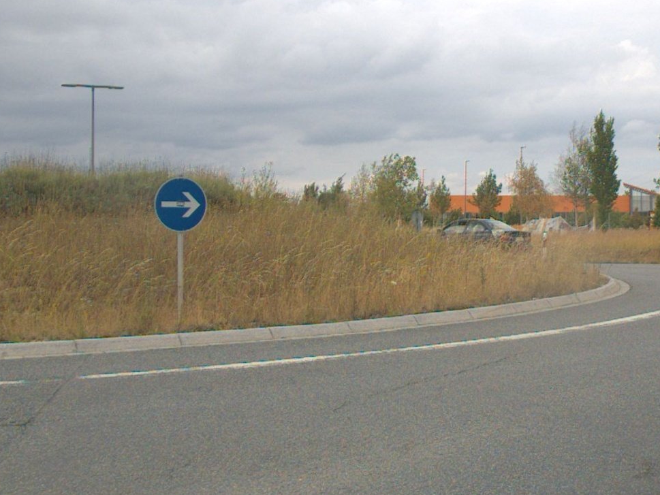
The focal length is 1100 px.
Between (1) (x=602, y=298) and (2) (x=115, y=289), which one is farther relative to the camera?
(1) (x=602, y=298)

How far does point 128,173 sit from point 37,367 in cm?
1031

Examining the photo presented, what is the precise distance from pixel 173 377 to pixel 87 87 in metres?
40.8

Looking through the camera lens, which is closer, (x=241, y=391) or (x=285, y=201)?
(x=241, y=391)

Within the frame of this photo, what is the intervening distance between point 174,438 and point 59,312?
5.31m

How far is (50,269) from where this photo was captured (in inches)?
563

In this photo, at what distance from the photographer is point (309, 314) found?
40.6 feet

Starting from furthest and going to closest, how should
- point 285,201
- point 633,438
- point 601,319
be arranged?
point 285,201
point 601,319
point 633,438

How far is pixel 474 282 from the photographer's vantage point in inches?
611

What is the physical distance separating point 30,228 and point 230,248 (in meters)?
2.94

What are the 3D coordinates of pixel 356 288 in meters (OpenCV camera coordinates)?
(0.33, 0.47, 13.53)

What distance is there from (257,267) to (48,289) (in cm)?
299

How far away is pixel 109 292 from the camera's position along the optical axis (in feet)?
43.5

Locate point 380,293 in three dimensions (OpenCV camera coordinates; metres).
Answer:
(0.65, 0.56, 14.00)

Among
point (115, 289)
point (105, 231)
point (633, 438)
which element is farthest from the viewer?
point (105, 231)

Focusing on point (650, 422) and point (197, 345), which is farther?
point (197, 345)

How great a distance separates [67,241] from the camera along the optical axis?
46.6 ft

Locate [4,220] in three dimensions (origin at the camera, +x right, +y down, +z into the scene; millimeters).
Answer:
(-4968, -402, 17520)

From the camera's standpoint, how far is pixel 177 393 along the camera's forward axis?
28.1ft

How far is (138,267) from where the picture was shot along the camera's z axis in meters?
14.6

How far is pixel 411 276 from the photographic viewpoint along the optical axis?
15373 mm

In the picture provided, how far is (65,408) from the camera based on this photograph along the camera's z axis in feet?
26.0

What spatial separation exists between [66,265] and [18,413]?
675 cm
